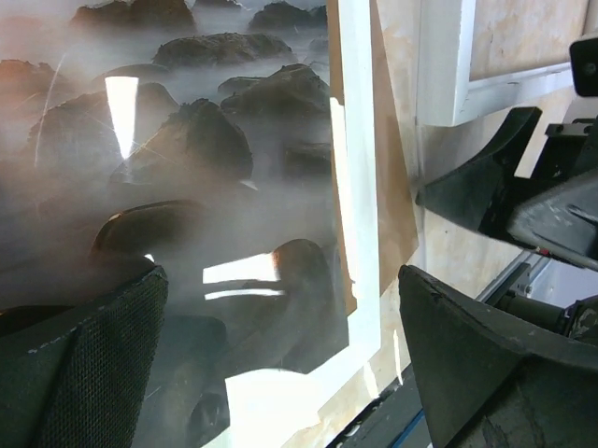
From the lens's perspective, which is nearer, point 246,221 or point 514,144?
point 246,221

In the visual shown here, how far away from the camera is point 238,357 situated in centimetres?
19.1

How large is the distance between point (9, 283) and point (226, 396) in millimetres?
113

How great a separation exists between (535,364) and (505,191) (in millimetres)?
261

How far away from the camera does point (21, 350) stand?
0.07 meters

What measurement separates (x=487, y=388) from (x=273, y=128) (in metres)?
0.13

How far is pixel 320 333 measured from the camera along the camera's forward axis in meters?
0.24

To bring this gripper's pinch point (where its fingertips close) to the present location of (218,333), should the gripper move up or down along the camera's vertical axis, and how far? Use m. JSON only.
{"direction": "down", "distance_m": 0.030}

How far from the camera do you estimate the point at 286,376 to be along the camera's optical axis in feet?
0.73

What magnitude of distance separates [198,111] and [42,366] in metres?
0.10

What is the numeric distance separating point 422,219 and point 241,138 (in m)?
0.19

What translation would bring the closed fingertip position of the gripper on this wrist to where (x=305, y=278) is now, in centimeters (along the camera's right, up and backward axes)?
(1.0, -1.0, -6.6)

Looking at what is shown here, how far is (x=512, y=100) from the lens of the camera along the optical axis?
1.058ft

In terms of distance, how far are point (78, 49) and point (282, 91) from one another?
84mm

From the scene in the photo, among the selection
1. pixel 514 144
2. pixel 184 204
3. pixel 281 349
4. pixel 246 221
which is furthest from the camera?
pixel 514 144

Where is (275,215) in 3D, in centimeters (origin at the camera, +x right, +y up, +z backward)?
(-1.1, 0.4, -18.9)

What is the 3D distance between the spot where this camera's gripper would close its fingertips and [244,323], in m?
0.05

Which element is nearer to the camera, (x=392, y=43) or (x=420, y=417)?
(x=392, y=43)

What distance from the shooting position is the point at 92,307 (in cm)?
10.0

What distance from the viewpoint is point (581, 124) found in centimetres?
28.4

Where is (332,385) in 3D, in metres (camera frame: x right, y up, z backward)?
(0.021, -0.104, -0.261)

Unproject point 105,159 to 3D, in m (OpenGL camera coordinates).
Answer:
(-0.062, 0.021, -0.126)

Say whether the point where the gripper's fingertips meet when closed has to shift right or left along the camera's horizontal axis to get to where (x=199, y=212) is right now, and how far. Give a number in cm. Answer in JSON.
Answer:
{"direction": "left", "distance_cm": 3.2}

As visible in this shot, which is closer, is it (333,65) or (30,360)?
(30,360)

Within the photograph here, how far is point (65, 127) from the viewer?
11.6cm

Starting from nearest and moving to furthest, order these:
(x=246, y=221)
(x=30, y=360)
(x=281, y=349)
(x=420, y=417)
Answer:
(x=30, y=360), (x=246, y=221), (x=281, y=349), (x=420, y=417)

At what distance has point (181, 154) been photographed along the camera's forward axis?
14.6 centimetres
